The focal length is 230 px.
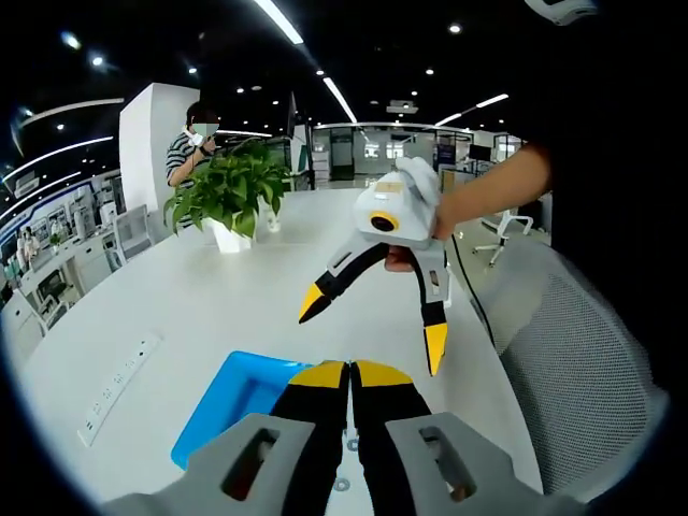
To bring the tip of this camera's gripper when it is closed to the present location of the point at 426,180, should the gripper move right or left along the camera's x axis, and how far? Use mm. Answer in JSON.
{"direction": "right", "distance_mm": 65}

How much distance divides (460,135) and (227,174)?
635.0 cm

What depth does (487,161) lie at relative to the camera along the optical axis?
4.04 m

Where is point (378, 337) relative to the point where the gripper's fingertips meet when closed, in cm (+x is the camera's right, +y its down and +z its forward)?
(4.4, 6.2, 21.5)

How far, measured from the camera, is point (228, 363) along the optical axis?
22.0 centimetres

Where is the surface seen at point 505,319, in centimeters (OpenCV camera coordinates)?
(26.8, 10.5, 30.8)

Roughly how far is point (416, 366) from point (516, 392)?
0.17 m

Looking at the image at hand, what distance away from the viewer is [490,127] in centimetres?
458.1

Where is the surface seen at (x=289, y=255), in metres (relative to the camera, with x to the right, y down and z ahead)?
(-0.162, -0.008, 0.616)

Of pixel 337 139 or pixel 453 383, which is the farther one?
pixel 337 139

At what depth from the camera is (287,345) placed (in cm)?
31.6

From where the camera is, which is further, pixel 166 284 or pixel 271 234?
pixel 271 234

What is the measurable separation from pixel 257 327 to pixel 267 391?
0.451 ft

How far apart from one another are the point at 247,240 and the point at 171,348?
442 mm

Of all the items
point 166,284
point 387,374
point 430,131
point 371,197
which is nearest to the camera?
point 387,374

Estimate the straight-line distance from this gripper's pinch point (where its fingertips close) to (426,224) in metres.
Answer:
0.14

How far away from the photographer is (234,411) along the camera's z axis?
0.20m

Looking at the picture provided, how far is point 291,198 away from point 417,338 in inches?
53.70

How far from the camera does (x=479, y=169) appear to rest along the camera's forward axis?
4301 mm

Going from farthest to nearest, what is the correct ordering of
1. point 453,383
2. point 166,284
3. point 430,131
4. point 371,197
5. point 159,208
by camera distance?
point 430,131 → point 159,208 → point 166,284 → point 453,383 → point 371,197

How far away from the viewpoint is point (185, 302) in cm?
40.7

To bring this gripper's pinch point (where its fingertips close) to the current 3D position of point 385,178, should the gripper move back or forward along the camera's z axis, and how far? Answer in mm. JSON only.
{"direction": "forward", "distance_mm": 90}

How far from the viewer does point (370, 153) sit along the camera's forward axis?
18.354ft

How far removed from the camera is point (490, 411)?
0.18 metres

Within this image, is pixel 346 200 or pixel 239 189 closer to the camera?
pixel 239 189

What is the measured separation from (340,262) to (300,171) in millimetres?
1739

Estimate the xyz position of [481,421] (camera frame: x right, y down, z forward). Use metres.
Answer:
(0.153, 0.189, 0.175)
